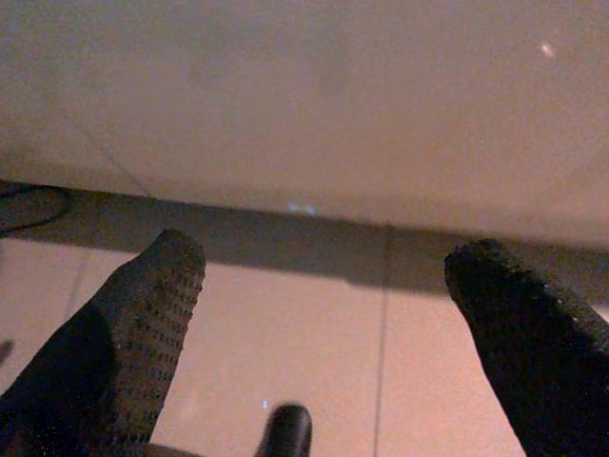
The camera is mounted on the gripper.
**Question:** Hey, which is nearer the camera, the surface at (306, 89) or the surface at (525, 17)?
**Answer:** The surface at (525, 17)

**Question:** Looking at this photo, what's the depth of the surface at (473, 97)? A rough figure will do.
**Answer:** 308 mm

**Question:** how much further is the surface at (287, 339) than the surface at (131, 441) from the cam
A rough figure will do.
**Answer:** 585 mm

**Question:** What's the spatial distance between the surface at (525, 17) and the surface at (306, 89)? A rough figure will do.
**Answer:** 166 mm

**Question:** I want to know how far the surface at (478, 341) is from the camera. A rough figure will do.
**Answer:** 88 mm

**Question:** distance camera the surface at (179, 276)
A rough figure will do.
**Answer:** 85 mm

